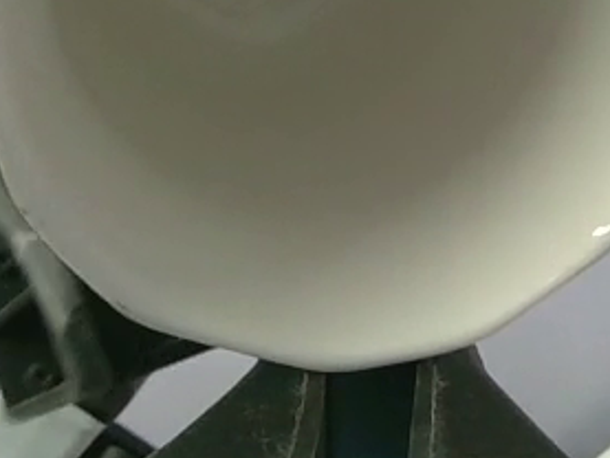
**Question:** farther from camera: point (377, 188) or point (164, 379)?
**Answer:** point (164, 379)

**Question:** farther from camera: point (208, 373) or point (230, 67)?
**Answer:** point (208, 373)

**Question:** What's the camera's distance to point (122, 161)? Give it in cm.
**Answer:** 10.9 centimetres

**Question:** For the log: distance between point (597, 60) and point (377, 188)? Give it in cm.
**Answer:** 3.4 centimetres

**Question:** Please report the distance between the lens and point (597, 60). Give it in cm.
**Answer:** 11.0 centimetres

